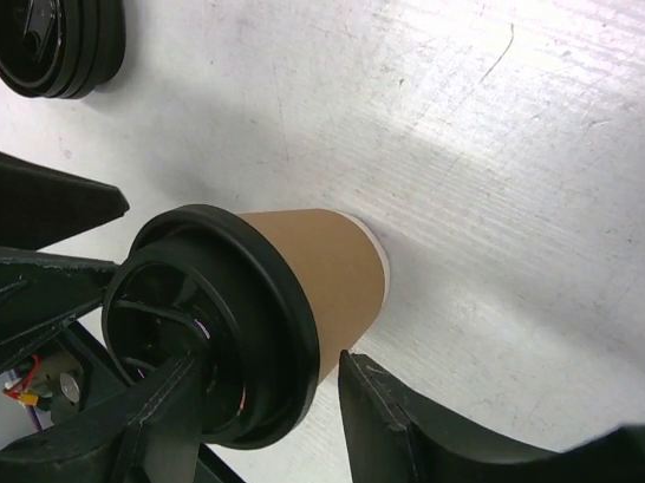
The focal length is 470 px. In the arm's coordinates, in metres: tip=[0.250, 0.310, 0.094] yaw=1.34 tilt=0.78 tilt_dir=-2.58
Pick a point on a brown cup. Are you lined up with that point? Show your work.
Brown cup: at (333, 254)
Spot straight below the gripper: (266, 340)
Gap right in the picture ≈ 0.002 m
Gap up in the picture ≈ 0.019 m
Picture right, in the arm's axes = (cos(yaw), sin(yaw)) = (cos(1.34), sin(1.34)) = (0.229, 0.973)
Picture up, in the arm's axes = (-sin(yaw), cos(yaw)) = (-0.973, 0.229)
Move = gap right × picture right + gap up × picture up = 0.002 × (0.229, 0.973) + 0.019 × (-0.973, 0.229) = (-0.018, 0.006) m
Target = tip + move = (0.250, 0.310) + (-0.018, 0.006) = (0.232, 0.316) m
Distance to move = √((-0.018)² + 0.006²) = 0.019 m
Lined up (within 0.02 m)? 0.019 < 0.02, so yes
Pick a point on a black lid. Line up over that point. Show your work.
Black lid: at (50, 47)
Spot straight below the gripper: (266, 340)
Gap right in the picture ≈ -0.198 m
Gap up in the picture ≈ 0.103 m
Picture right, in the arm's axes = (cos(yaw), sin(yaw)) = (cos(1.34), sin(1.34)) = (0.229, 0.973)
Picture up, in the arm's axes = (-sin(yaw), cos(yaw)) = (-0.973, 0.229)
Move = gap right × picture right + gap up × picture up = -0.198 × (0.229, 0.973) + 0.103 × (-0.973, 0.229) = (-0.146, -0.169) m
Target = tip + move = (0.250, 0.310) + (-0.146, -0.169) = (0.104, 0.141) m
Distance to move = √((-0.146)² + (-0.169)²) = 0.223 m
Already lined up (within 0.02 m)? 0.223 ≥ 0.02, so no
